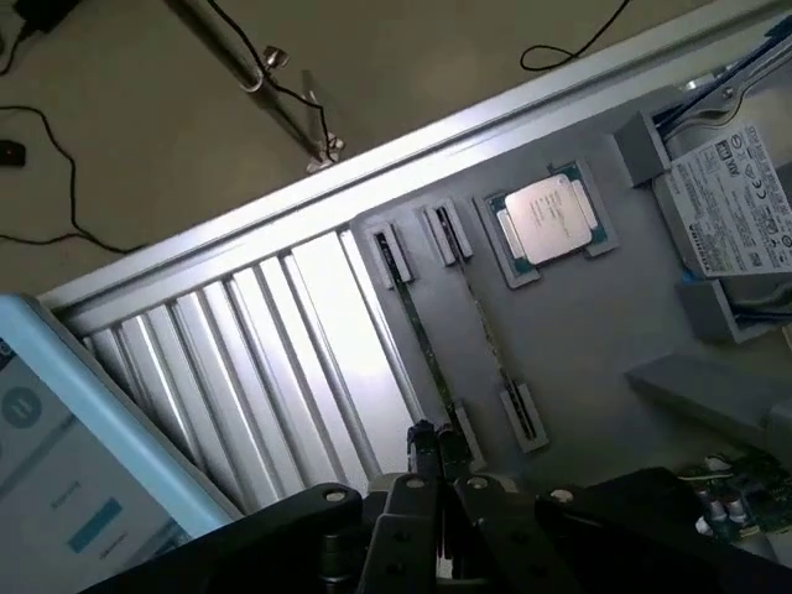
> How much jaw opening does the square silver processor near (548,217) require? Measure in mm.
38 mm
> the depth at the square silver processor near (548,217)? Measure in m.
0.266 m
